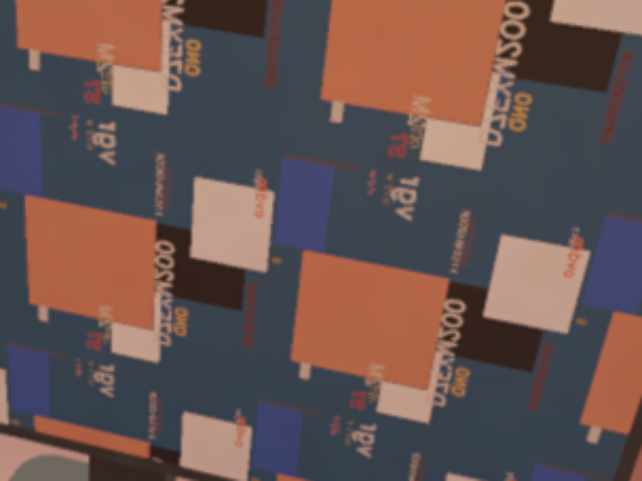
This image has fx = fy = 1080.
> Determine whether the monitor near (189, 197) is positioned at a distance of less than 10 inches from the camera.
A. Yes
B. No
B. No
> How far back from the lens is the surface at (376, 207)?
A. 7.2 inches
B. 12.6 inches
C. 22.3 inches
D. 39.4 inches
C. 22.3 inches
> Find the depth of the surface at (39, 144).
A. 11.0 inches
B. 48.9 inches
C. 23.2 inches
D. 103.1 inches
C. 23.2 inches
> Tell me how far into the scene the surface at (144, 294) sits, measured from the camera.
A. 8.6 inches
B. 14.6 inches
C. 24.6 inches
D. 41.5 inches
C. 24.6 inches
> For this image, determine the depth of the surface at (400, 465).
A. 43.7 inches
B. 25.5 inches
B. 25.5 inches
> What distance separates the surface at (607, 222) from the camera?
A. 31.7 inches
B. 21.4 inches
B. 21.4 inches
> Length of the straight line joining the monitor near (189, 197) and the surface at (11, 452)?
A. 36.5 inches
B. 14.3 inches
C. 22.8 inches
B. 14.3 inches
> Say how much deeper the surface at (11, 452) sits than the surface at (431, 136).
A. 11.7 inches
B. 6.5 inches
C. 38.8 inches
D. 21.3 inches
A. 11.7 inches
